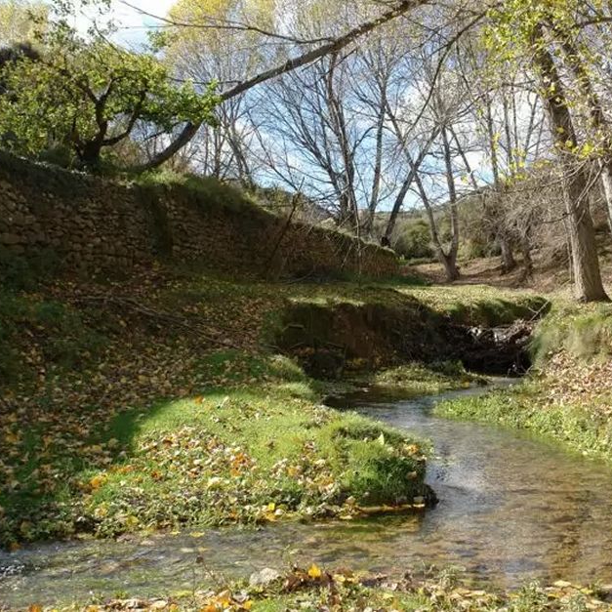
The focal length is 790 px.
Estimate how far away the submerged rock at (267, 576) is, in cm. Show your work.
Endpoints: (249, 583), (280, 571)
Real size ≈ 21.6 cm
Apparent size = √((280 − 249)² + (583 − 571)²) = 33 px
Depth = focal length × real size / apparent size = 790 × 21.6 / 33 = 517.1 cm
